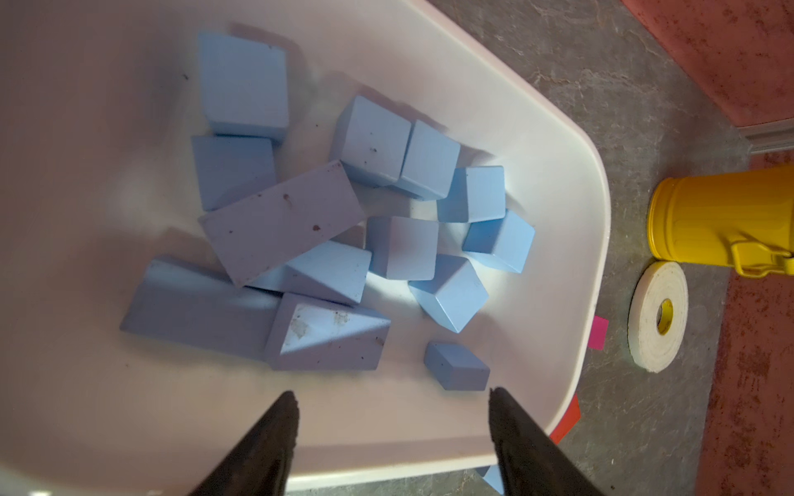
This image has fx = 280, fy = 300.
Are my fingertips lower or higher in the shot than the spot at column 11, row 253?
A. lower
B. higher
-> A
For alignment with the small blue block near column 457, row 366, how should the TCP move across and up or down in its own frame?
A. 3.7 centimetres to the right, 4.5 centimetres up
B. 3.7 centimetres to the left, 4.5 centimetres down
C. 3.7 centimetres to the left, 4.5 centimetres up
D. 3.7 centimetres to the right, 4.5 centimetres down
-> D
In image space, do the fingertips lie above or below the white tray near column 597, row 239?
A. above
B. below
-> B
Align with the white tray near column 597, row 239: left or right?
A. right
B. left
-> A
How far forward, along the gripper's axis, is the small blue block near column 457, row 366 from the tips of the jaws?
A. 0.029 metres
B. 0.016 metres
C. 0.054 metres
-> C
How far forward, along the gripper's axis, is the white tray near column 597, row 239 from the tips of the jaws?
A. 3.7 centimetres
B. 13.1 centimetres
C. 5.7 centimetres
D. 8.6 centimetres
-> D
